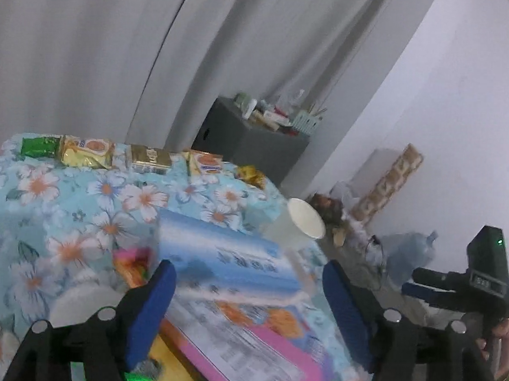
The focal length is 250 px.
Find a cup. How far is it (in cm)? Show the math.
Position in the image: (299, 224)
Edge pixels: (279, 215), (312, 241)
Span in the image = sqrt((312 - 279)**2 + (241 - 215)**2) = 42 px
Real span ~ 6.1 cm
Distance from the camera = focal length * real span / span in the image = 250 * 6.1 / 42 = 36.3 cm
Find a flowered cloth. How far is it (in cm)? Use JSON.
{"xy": [38, 227], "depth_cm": 21.8}
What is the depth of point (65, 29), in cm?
52.4
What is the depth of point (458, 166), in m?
1.307
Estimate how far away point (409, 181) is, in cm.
159.4
